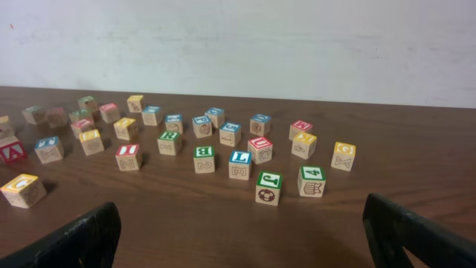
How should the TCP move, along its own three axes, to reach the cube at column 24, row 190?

10.7 inches to the left; 4.9 inches down; 6.8 inches forward

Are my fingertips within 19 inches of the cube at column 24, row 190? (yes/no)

yes

